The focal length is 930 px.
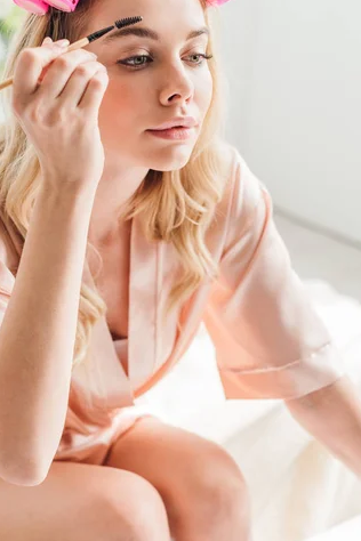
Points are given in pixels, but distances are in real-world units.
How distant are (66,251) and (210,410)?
0.68 metres

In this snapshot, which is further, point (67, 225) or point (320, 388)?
point (320, 388)

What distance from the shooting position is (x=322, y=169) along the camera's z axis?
9.43ft

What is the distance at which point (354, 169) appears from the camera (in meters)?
2.77

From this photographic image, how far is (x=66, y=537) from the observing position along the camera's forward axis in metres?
1.03

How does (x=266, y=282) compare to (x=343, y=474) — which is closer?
(x=266, y=282)

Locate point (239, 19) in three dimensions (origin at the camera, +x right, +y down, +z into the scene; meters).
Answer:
(0.19, -0.80, 2.99)

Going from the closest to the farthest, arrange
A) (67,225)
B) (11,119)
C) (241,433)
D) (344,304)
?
(67,225) → (11,119) → (241,433) → (344,304)

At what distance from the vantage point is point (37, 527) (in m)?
1.03

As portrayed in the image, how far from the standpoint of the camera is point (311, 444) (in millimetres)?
1522

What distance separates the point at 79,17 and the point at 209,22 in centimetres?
17

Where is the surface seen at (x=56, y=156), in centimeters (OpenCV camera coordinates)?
(-11, -10, 80)

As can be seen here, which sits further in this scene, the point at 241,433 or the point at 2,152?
the point at 241,433

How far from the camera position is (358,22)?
262 cm

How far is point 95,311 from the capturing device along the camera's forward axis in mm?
1125

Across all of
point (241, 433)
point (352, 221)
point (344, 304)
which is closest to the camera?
point (241, 433)

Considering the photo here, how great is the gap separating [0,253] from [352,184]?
6.32 feet

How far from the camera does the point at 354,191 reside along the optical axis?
9.19 feet

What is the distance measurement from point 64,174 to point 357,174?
2.07m

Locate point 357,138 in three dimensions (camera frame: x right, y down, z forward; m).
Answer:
(0.52, -0.39, 2.73)

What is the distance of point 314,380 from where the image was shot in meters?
1.21

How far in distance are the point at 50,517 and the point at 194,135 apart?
1.48ft

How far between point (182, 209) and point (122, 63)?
0.80 ft
